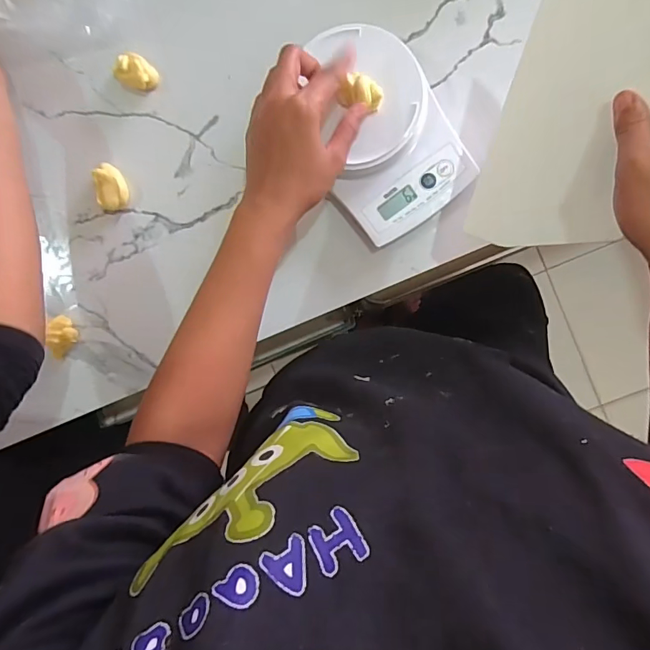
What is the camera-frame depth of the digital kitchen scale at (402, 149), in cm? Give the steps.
Edge pixels: (320, 32), (427, 220)
Real size parallel to the image plane ~ 20.2 cm
Apparent size = sqrt((427 - 320)**2 + (220 - 32)**2) = 216 px
Focal length ~ 460 px
Depth = focal length * real size / apparent size = 460 * 20.2 / 216 = 43.0 cm
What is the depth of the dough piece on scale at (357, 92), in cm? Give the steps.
Edge pixels: (338, 89), (383, 98)
Real size parallel to the image plane ~ 3.9 cm
Apparent size = sqrt((383 - 338)**2 + (98 - 89)**2) = 46 px
Depth = focal length * real size / apparent size = 460 * 3.9 / 46 = 39.0 cm
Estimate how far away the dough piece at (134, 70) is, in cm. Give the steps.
Edge pixels: (113, 73), (159, 73)
Real size parallel to the image plane ~ 4.5 cm
Apparent size = 159 - 113 = 46 px
Depth = focal length * real size / apparent size = 460 * 4.5 / 46 = 45.0 cm
